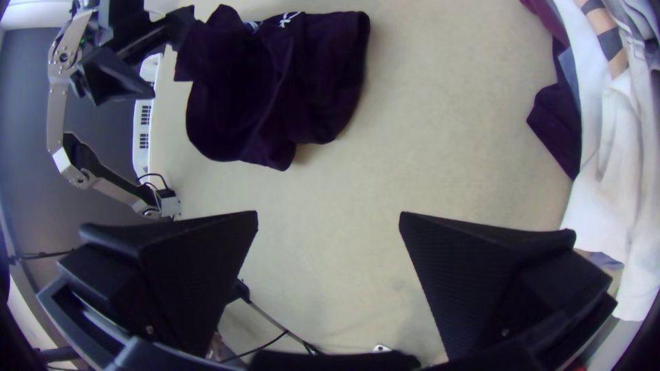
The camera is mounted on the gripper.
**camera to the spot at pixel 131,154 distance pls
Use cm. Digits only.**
100.8

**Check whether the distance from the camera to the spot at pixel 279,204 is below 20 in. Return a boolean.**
true

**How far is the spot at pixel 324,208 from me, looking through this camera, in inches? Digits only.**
11.8

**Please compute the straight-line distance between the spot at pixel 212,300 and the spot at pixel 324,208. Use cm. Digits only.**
23.8

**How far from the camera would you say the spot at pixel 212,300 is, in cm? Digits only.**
6.4

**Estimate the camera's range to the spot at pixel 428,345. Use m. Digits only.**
0.225

